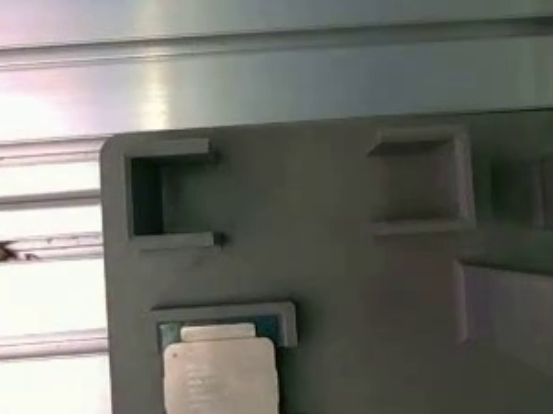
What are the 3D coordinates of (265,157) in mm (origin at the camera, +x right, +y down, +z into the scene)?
(-4, -20, 295)

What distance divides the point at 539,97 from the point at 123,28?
0.583ft

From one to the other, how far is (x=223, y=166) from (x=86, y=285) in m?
0.074

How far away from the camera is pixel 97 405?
29.7 cm

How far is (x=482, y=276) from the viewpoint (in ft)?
0.859

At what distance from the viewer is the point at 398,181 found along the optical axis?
294mm

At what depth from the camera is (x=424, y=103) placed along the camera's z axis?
0.988 feet

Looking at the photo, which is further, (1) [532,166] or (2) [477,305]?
(1) [532,166]

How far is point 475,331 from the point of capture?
281 mm

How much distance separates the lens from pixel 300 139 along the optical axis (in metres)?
0.295

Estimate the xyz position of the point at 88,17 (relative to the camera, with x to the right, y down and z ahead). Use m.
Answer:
(-0.078, -0.079, 0.302)

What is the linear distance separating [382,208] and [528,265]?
0.065 metres

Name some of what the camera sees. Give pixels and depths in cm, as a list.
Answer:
- cpu [219, 385]: 27.7 cm

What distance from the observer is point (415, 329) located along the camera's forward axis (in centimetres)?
29.3

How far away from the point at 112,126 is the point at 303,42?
8.7 cm

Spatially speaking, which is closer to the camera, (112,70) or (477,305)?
(477,305)

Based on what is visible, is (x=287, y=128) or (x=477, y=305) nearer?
(x=477, y=305)

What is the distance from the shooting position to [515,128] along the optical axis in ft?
0.974
